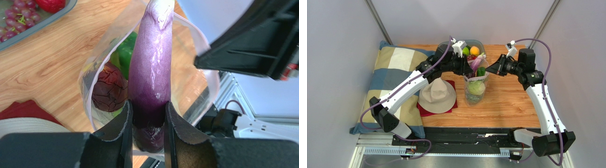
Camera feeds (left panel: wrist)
Query: How far back from the lens is the dark red fruit at (109, 88) (centimetres)? Say it as you would aloud.
Result: twenty-one centimetres
Query: Depth of the purple eggplant at (151, 66) from the viewer (centimetres)? Say it as you would aloud.
Result: thirteen centimetres
Query: what is distance of point (284, 68) to the camera
(Unit: centimetres) Say it as you would aloud.
Result: fifteen centimetres
Query: Depth to point (256, 50), please. (Unit: centimetres) Say it as you would aloud.
Result: sixteen centimetres
Query: Distance from camera to point (181, 85): does it exceed 100 centimetres? Answer yes or no.
Result: no
